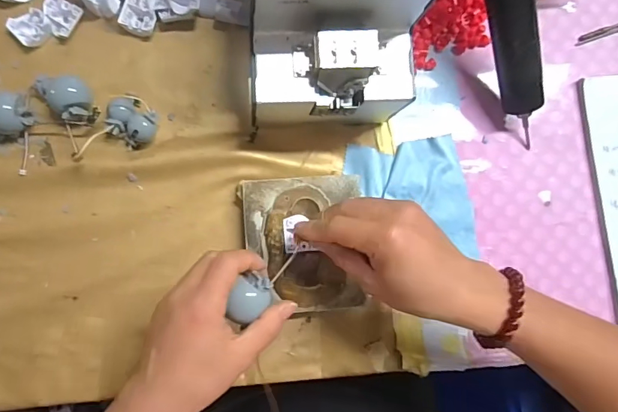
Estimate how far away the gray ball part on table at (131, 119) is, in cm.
38.1
